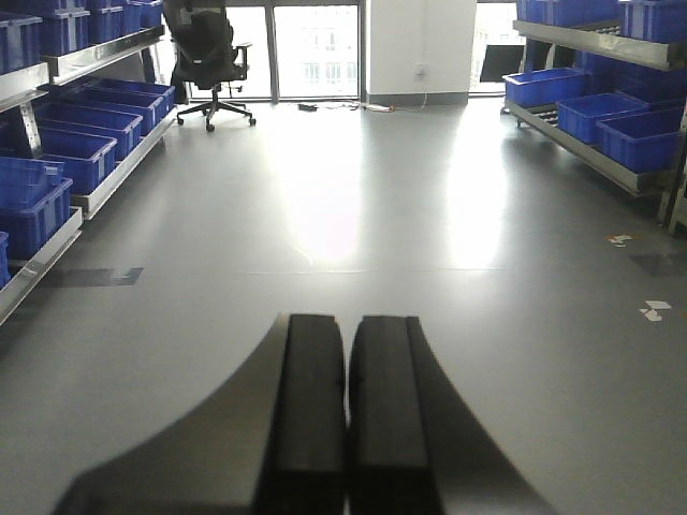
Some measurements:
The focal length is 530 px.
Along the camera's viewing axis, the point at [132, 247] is 88.9 inches out.
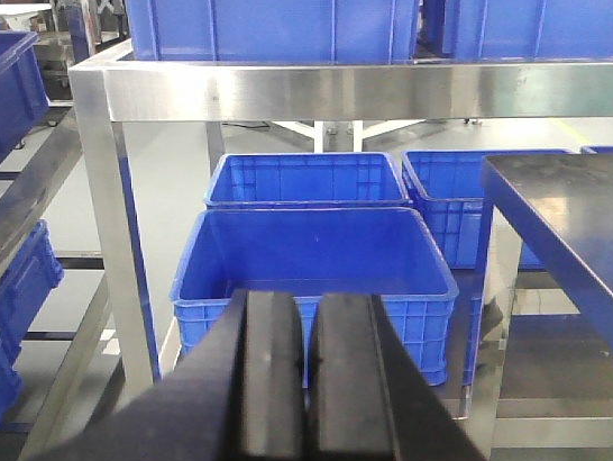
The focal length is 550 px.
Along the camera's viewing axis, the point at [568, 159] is 24.8 inches out.
